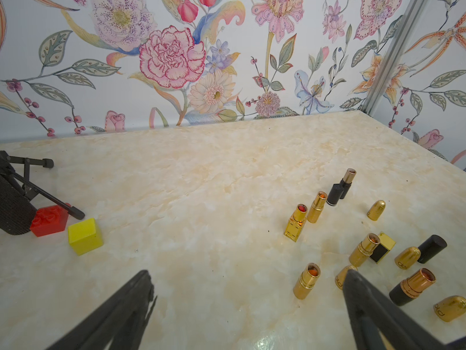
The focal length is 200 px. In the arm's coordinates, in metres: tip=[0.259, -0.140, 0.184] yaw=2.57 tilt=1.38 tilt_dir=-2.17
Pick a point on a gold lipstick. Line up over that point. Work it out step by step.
Gold lipstick: pixel (310, 275)
Where the gripper would land: below the image
Offset right in the image ~ 0.085 m
Offset up in the image ~ 0.064 m
Image right, in the arm's axes = (cos(yaw), sin(yaw)) = (cos(2.57), sin(2.57)) = (-0.841, 0.541)
Image up, in the arm's axes = (-sin(yaw), cos(yaw)) = (-0.541, -0.841)
Move = offset right * image right + offset up * image up = 0.085 * (-0.841, 0.541) + 0.064 * (-0.541, -0.841) = (-0.106, -0.008) m
Goal = tip + move = (0.259, -0.140) + (-0.106, -0.008) = (0.153, -0.148) m
Length of the move = sqrt((-0.106)**2 + (-0.008)**2) = 0.106 m
Lined up to begin with (within 0.02 m)? 0.106 >= 0.02, so no
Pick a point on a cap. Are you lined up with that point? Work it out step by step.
Cap: pixel (434, 244)
Where the gripper would land: below the image
Offset right in the image ~ 0.301 m
Offset up in the image ~ 0.124 m
Image right, in the arm's axes = (cos(yaw), sin(yaw)) = (cos(2.57), sin(2.57)) = (-0.841, 0.541)
Image up, in the arm's axes = (-sin(yaw), cos(yaw)) = (-0.541, -0.841)
Move = offset right * image right + offset up * image up = 0.301 * (-0.841, 0.541) + 0.124 * (-0.541, -0.841) = (-0.320, 0.059) m
Goal = tip + move = (0.259, -0.140) + (-0.320, 0.059) = (-0.061, -0.081) m
Length of the move = sqrt((-0.320)**2 + 0.059**2) = 0.325 m
Lined up (within 0.02 m)? 0.325 >= 0.02, so no
